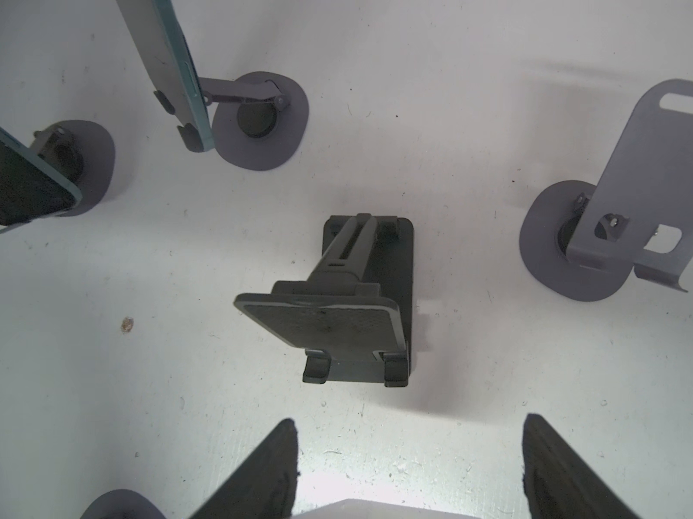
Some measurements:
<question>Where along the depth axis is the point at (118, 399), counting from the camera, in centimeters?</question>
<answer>Close to 25.7 cm.</answer>
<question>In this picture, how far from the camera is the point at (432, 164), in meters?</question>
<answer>The depth is 0.226 m.</answer>
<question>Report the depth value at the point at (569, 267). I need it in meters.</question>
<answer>Around 0.186 m.</answer>
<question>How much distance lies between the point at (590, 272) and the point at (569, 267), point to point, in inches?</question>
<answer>They're about 0.6 in apart.</answer>
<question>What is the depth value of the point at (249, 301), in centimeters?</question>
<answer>12.6 cm, roughly.</answer>
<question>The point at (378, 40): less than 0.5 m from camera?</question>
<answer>Yes.</answer>
